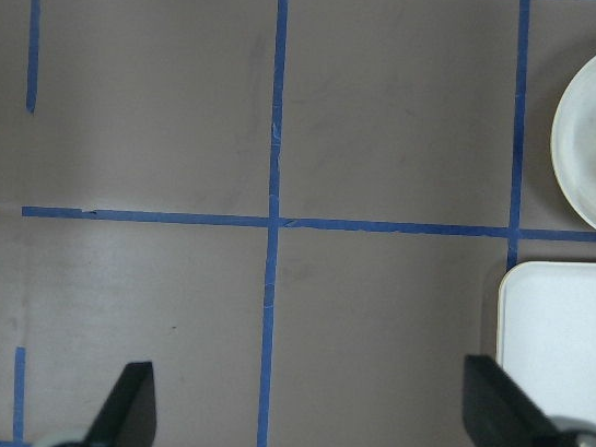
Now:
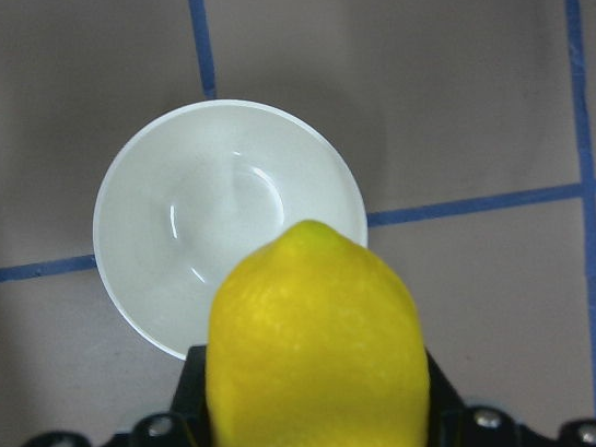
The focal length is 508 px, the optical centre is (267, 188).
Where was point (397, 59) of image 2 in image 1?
[155, 111]
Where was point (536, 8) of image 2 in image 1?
[251, 95]
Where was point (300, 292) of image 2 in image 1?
out of view
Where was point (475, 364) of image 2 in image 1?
[178, 334]
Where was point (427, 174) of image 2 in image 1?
[163, 191]
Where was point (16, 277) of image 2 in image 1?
out of view
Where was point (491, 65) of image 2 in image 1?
[216, 126]
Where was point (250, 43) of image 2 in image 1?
[61, 82]
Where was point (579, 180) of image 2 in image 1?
[266, 215]
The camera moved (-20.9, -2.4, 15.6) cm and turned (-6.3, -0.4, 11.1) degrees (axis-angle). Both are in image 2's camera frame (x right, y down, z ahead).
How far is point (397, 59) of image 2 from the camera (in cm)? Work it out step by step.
Match in image 1: (155, 111)
Lens distortion: small
Without the rotation = (155, 111) rotated by (6.3, 0.4, -11.1) degrees = (138, 77)
Parallax in x = 138 - 397 = -259 px
Pixels from centre = 138 - 267 = -129 px
Depth = (focal length × move right - pixels from centre × move ahead) / parallax = (508 × (-20.9) - (-129) × 15.6) / (-259) = (-10617.2 - (-2012.4)) / (-259) = -8604.8 / (-259) = 33.2 cm
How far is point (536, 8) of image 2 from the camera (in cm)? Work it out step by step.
Match in image 1: (251, 95)
Lens distortion: small
Without the rotation = (251, 95) rotated by (6.3, 0.4, -11.1) degrees = (231, 41)
Parallax in x = 231 - 536 = -305 px
Pixels from centre = 231 - 267 = -36 px
Depth = (focal length × move right - pixels from centre × move ahead) / parallax = (508 × (-20.9) - (-36) × 15.6) / (-305) = (-10617.2 - (-561.6)) / (-305) = -10055.6 / (-305) = 33.0 cm
